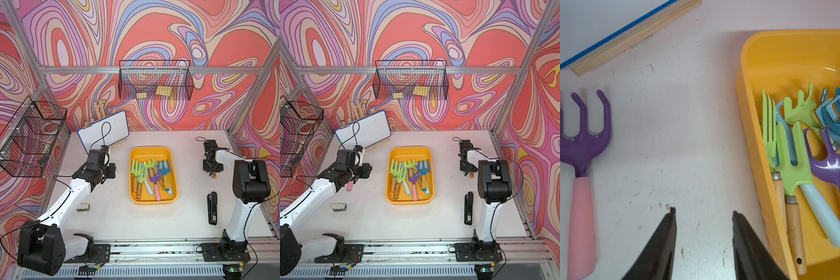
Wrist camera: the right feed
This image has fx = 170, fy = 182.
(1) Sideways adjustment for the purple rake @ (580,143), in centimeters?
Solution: 16.3 cm left
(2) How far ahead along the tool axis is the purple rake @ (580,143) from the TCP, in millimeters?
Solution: ~128 mm
